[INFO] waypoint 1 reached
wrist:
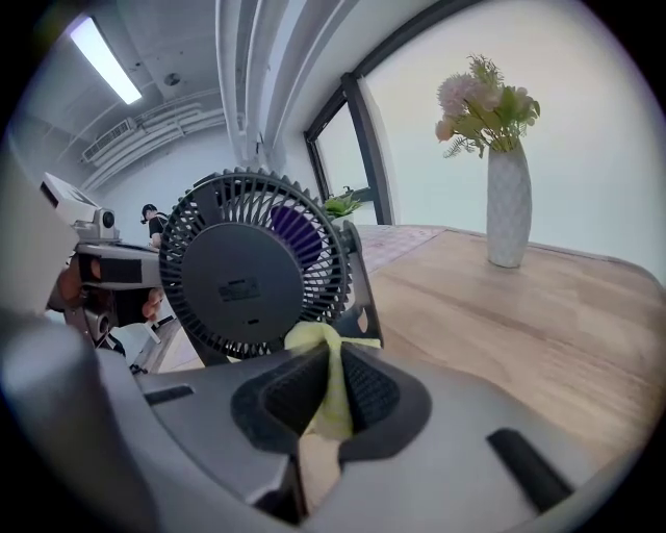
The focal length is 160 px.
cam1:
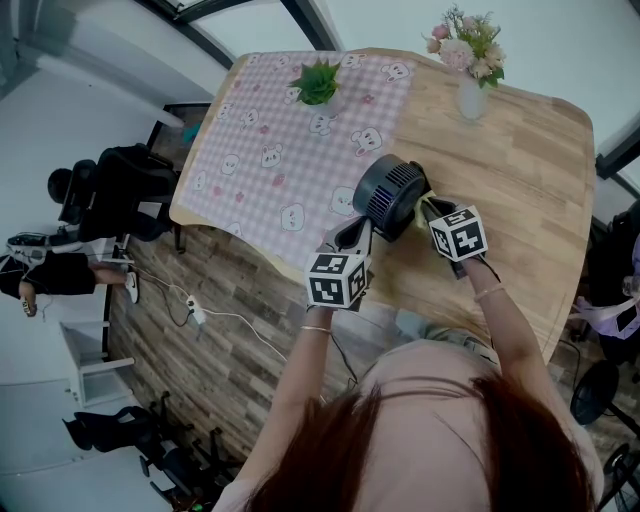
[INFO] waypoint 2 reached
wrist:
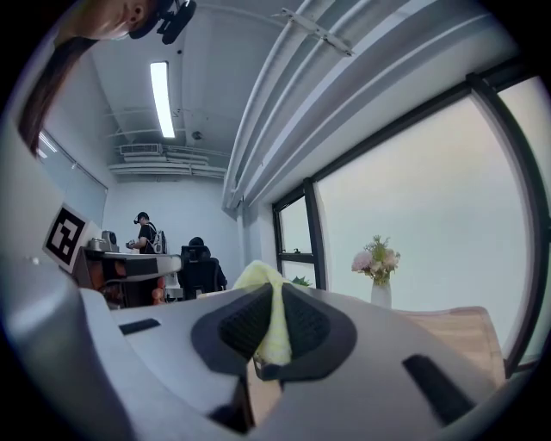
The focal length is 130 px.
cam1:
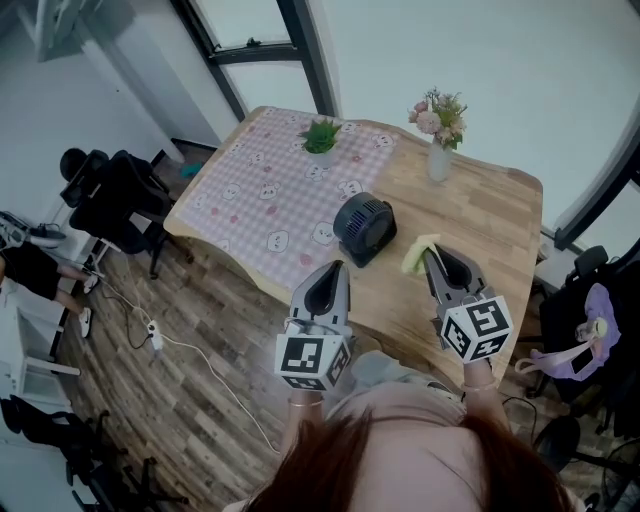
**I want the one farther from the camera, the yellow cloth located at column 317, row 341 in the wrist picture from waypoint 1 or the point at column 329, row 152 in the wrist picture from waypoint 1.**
the point at column 329, row 152 in the wrist picture from waypoint 1

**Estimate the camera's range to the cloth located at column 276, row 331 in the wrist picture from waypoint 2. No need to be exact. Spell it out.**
nine centimetres

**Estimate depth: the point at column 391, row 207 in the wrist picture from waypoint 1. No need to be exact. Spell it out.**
one hundred six centimetres

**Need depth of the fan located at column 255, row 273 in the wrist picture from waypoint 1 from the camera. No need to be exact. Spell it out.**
eight centimetres

